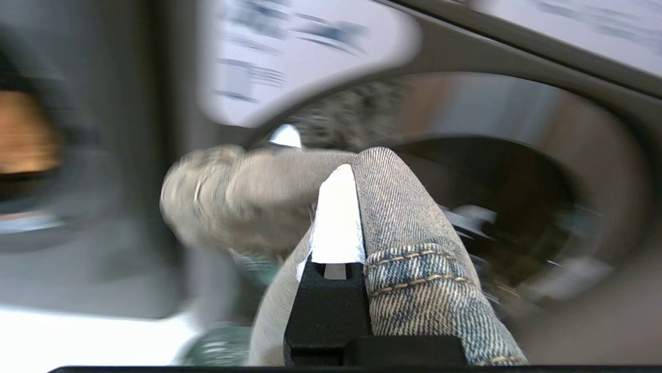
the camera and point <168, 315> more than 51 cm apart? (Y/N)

Y

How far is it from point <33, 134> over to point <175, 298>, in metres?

Close to 0.456 m.

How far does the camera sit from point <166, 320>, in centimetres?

Around 79.1 cm.

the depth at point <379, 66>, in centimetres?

23.3 cm, roughly.

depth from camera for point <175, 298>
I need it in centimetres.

It's about 71.7 cm away.

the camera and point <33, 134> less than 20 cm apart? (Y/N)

N

